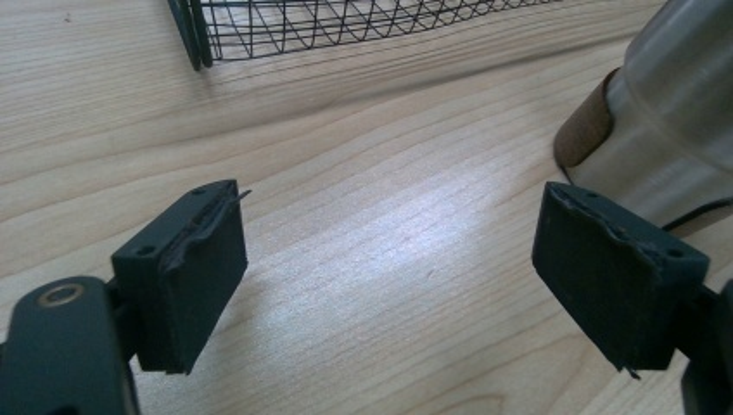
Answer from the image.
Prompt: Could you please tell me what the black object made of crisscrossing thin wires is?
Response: It looks like a wire mesh basket.

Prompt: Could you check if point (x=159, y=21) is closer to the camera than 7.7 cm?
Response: no

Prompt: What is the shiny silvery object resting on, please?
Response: A light wood-grain surface.

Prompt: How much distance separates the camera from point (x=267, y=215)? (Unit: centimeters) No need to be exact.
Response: Roughly 13 cm.

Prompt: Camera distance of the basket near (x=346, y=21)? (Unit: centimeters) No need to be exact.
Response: Maybe 19 cm.

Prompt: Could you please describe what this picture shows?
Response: A gripper with two dark padded fingers is over a light wood-grain surface, with part of a black wire mesh basket at the top and a silvery metal cup-like object with a brown part at the right.

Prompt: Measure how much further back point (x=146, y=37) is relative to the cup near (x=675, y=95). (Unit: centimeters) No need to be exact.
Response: By about 5 cm.

